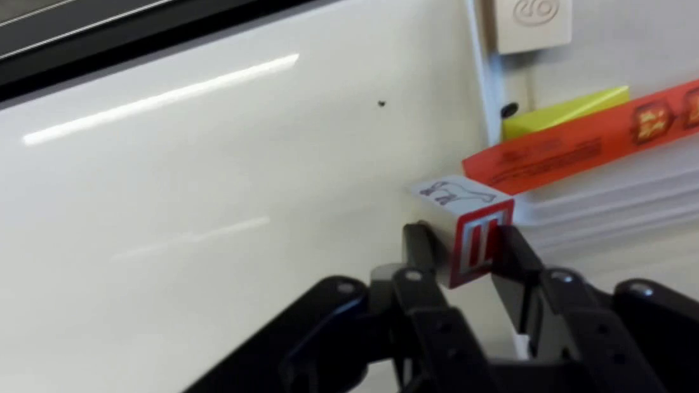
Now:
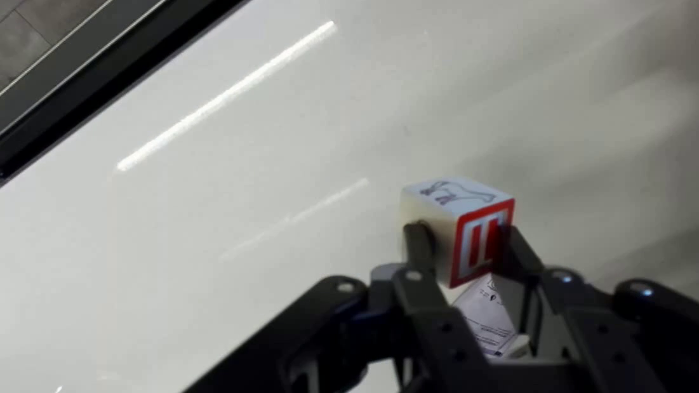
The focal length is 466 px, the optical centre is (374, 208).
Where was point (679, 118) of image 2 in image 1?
hidden
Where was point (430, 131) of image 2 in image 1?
[257, 215]
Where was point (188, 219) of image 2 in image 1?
[16, 239]
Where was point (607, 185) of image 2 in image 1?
hidden
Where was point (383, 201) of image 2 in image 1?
[209, 264]
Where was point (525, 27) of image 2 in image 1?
[343, 154]
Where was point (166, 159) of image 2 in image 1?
[5, 182]
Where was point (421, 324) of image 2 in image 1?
on the gripper
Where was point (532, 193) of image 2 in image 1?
hidden
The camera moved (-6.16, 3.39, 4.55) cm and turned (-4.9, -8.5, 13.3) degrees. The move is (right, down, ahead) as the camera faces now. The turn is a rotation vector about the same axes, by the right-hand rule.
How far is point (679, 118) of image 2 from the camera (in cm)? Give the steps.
In image 1: hidden, so can't triangulate
Depth ≈ 25.8 cm
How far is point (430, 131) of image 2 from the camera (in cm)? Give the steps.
In image 1: (257, 215)
Lens distortion: small
Without the rotation = (257, 215) rotated by (4.9, 8.5, -13.3) degrees = (328, 194)
Parallax in x = 328 − 430 = -102 px
Pixels from centre = 328 − 374 = -46 px
Depth = (focal length × move right − pixels from centre × move ahead) ÷ parallax = (466 × (-6.16) − (-46) × 4.55) ÷ (-102) = (-2870.56 − (-209.3)) ÷ (-102) = -2661.26 ÷ (-102) = 26.1 cm
